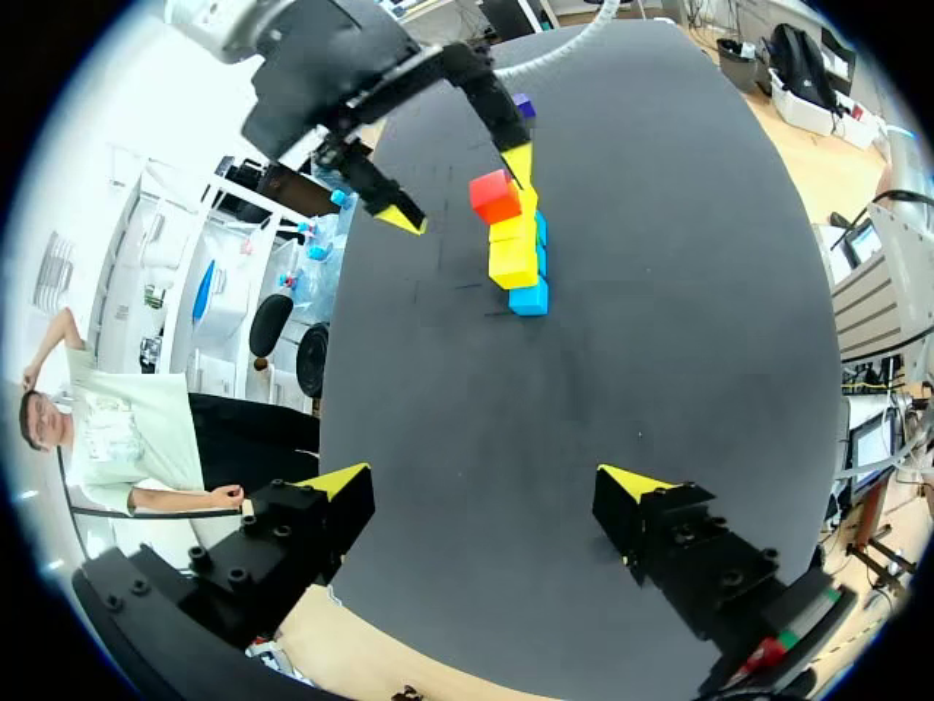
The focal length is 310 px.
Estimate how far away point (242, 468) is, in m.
0.722
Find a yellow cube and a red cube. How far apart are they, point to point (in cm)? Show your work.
Yellow cube: at (514, 262), depth: about 22.3 cm
Red cube: at (493, 193), depth: about 20.5 cm
Offset in the image plane: about 5.2 cm
Depth offset = 22.3 - 20.5 = 1.8 cm
Distance = sqrt(offset in the image plane^2 + depth offset^2) = sqrt(5.2^2 + 1.8^2) = 5.5 cm
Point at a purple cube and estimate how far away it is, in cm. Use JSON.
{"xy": [520, 98], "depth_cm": 32.3}
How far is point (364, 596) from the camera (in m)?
0.353
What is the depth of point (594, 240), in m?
0.284
